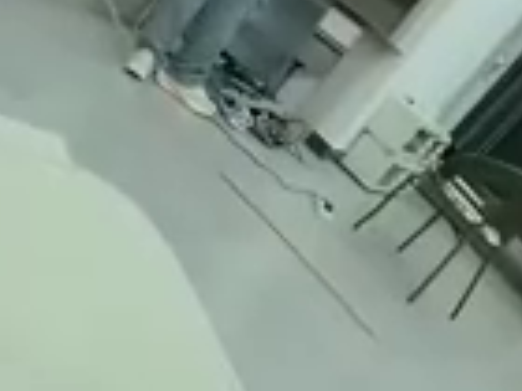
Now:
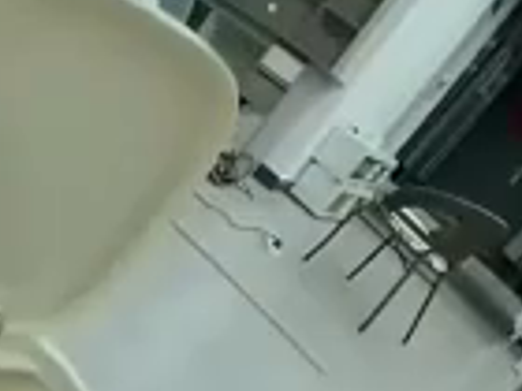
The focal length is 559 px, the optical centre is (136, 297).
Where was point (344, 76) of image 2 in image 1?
[402, 44]
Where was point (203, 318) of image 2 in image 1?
[252, 269]
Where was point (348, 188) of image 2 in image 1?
[400, 160]
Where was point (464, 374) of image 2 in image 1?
[510, 357]
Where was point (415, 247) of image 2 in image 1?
[468, 217]
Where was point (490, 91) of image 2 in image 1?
out of view
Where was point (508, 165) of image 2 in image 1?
out of view
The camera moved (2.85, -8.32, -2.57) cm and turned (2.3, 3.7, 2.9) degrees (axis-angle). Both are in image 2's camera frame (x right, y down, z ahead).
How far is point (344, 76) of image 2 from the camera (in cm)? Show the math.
Same point in image 1: (402, 44)
Lens distortion: too large to triangulate
Depth ≈ 271.5 cm
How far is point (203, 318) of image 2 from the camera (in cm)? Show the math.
Same point in image 1: (252, 269)
Lens distortion: small
Without the rotation = (252, 269) rotated by (-2.3, -3.7, -2.9) degrees = (214, 287)
Disparity in y = 287 - 318 = -31 px
Pixels from centre = 287 - 297 = -10 px
Depth = (focal length × move down - pixels from centre × move ahead) / disparity = (559 × (-8.32) - (-10) × (-2.57)) / (-31) = (-4650.88 - 25.7) / (-31) = -4676.58 / (-31) = 150.9 cm
